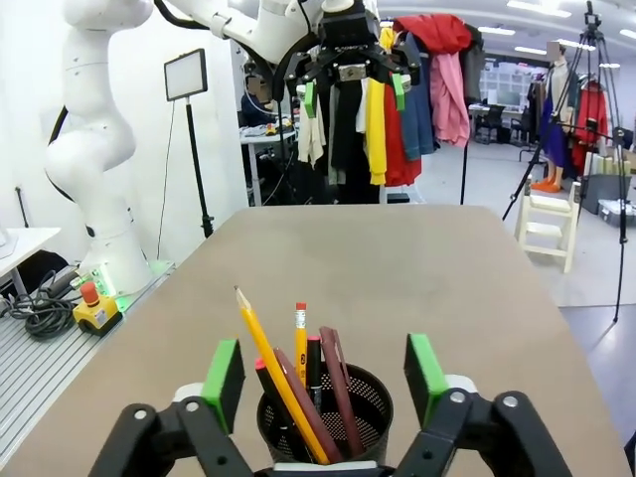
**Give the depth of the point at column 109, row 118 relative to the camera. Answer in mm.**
The camera is 661 mm from the point at column 109, row 118.

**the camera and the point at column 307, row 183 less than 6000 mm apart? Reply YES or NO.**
YES.

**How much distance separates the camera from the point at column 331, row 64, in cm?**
37 cm.

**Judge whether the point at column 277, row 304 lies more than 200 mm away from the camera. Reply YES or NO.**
YES.

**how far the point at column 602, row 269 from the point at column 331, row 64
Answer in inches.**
Looks like 111 in.

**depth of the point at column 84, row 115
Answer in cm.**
The camera is 62 cm from the point at column 84, row 115.

